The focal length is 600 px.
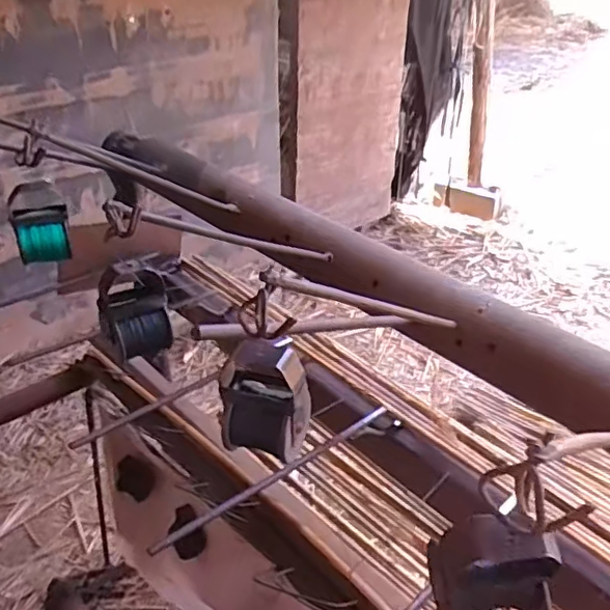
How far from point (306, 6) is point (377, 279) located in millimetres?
2295

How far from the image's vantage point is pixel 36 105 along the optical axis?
1.925m

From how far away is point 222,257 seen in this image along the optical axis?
263.4cm

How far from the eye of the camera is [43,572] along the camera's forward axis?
1.581 meters

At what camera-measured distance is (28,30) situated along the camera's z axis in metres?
1.871

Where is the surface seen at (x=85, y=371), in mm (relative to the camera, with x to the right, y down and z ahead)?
(-388, 118, 1061)

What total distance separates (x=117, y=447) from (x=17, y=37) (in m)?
1.489

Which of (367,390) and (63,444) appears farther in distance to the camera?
(63,444)

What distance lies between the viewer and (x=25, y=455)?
1.944 m

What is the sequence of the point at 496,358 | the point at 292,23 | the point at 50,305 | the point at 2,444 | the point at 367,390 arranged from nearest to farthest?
1. the point at 496,358
2. the point at 367,390
3. the point at 2,444
4. the point at 50,305
5. the point at 292,23

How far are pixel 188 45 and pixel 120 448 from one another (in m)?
1.693

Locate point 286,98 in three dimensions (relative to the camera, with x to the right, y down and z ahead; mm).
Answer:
(-81, -924, 2676)

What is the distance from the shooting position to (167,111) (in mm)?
2238

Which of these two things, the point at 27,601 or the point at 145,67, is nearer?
the point at 27,601

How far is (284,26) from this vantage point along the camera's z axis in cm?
252.0

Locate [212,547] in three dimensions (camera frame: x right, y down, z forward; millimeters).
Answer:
(-145, 378, 936)

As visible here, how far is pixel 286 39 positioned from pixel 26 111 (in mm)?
1152

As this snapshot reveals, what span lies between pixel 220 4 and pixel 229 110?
38.2 cm

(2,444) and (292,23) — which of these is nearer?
(2,444)

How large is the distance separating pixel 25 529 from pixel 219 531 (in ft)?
3.513

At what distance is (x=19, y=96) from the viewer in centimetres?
189.2

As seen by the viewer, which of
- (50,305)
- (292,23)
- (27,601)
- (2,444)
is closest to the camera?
(27,601)

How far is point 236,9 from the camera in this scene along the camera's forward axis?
2.301 m
